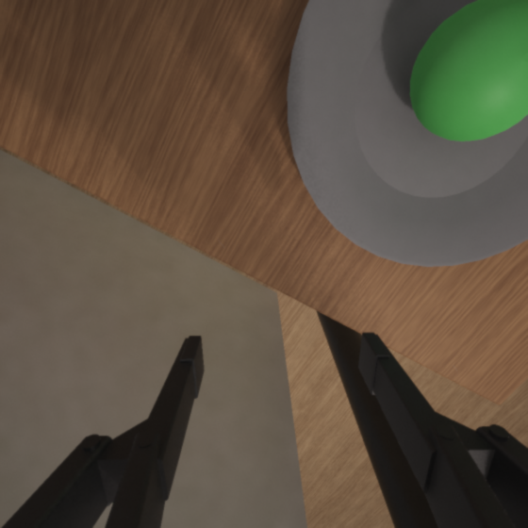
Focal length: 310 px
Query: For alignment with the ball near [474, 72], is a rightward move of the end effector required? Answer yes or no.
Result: yes
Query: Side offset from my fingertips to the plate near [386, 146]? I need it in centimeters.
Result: right: 7.7 cm
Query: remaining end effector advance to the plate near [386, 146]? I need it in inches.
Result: 4.0 in
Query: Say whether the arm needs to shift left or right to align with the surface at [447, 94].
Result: right
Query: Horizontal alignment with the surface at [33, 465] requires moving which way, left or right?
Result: left
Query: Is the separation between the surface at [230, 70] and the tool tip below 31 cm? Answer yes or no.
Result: yes
